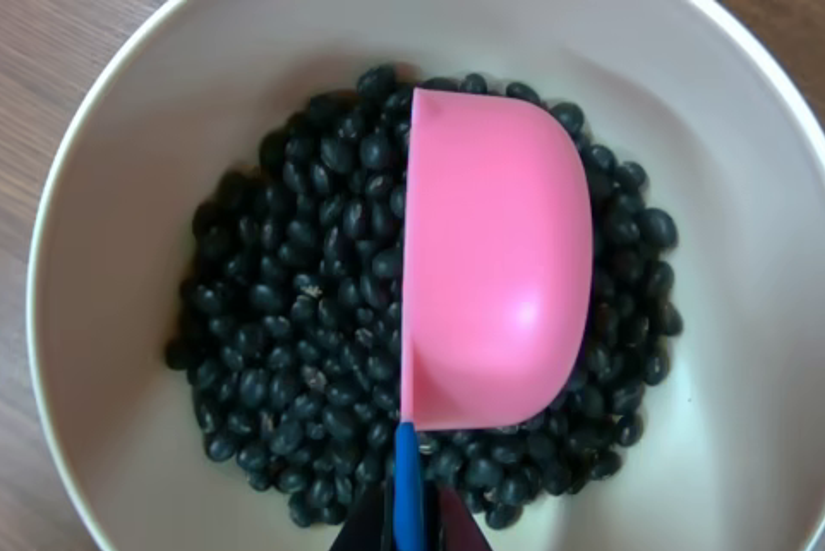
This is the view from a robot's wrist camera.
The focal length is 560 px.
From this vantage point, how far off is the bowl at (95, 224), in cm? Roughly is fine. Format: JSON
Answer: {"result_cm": 13}
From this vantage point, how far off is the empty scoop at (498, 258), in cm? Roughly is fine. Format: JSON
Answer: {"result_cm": 11}
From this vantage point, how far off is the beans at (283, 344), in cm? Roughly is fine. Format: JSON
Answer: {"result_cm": 16}
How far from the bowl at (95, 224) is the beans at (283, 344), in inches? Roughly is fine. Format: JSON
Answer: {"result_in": 2}
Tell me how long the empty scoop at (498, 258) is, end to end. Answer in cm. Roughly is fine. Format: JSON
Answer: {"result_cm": 7}
